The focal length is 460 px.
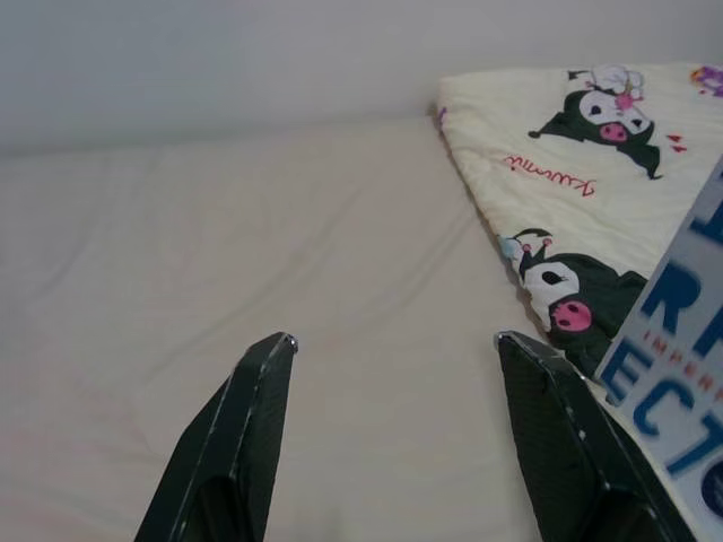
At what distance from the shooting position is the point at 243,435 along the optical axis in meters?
0.074

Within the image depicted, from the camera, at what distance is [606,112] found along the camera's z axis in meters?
0.802

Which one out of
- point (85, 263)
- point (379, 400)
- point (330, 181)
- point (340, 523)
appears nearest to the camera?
point (340, 523)

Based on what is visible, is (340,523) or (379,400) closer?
(340,523)

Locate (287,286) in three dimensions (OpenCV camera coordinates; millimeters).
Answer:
(-104, 16, 628)

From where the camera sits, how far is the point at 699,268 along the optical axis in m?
0.254

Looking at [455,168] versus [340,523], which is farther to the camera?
[455,168]

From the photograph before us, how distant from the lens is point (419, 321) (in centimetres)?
58.3

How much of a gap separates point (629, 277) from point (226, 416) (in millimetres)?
581

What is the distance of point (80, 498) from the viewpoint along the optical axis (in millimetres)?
442

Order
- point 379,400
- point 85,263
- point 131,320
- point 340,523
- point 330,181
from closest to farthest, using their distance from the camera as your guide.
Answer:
point 340,523, point 379,400, point 131,320, point 85,263, point 330,181

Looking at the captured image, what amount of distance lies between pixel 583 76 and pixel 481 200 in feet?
1.148

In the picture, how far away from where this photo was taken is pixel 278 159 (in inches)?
32.54

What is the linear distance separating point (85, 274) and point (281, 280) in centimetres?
27.6

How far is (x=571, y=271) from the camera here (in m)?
0.562

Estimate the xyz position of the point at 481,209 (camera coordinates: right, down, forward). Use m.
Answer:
(0.179, -0.100, 0.707)

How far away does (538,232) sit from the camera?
0.620 m

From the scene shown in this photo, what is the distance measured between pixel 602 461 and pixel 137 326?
0.603 meters

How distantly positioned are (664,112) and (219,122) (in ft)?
2.610

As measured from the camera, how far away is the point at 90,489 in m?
0.447

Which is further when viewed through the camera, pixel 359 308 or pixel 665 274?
pixel 359 308

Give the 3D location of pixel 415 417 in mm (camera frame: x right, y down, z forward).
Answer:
(54, 152, 495)

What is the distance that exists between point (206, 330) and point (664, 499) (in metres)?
0.565
